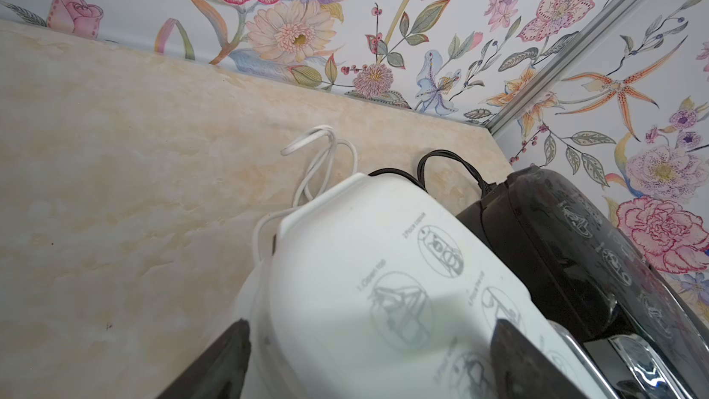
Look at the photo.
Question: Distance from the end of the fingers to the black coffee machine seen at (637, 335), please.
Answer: around 16.3 cm

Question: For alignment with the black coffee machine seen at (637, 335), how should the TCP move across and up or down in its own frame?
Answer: right: 14.6 cm and down: 5.8 cm

